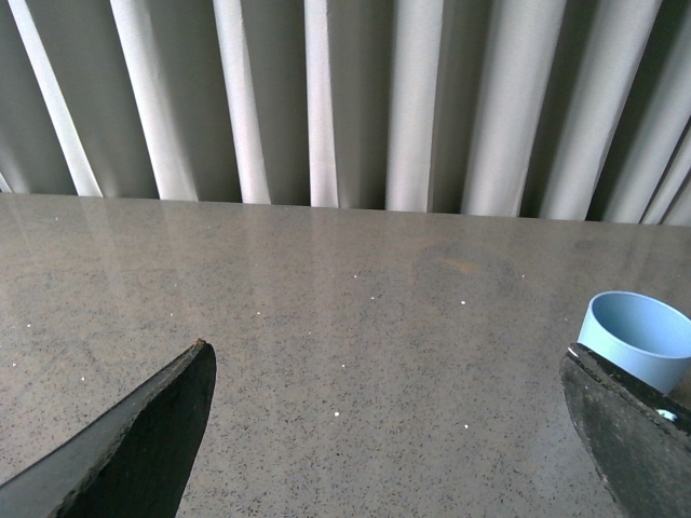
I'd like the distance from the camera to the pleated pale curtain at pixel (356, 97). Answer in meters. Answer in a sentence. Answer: From the viewpoint of this photo, the pleated pale curtain at pixel (356, 97) is 0.627 meters away.
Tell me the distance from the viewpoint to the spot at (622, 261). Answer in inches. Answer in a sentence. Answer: The spot at (622, 261) has a depth from the camera of 24.2 inches.
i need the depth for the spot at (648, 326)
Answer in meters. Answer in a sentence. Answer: The estimated depth of the spot at (648, 326) from the camera is 0.358 meters.
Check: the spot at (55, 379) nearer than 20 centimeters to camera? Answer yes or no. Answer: No.
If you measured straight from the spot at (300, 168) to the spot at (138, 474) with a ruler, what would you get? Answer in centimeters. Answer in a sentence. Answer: The Euclidean distance from the spot at (300, 168) to the spot at (138, 474) measures 69.1 centimeters.
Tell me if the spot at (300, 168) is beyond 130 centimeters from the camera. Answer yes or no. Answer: No.
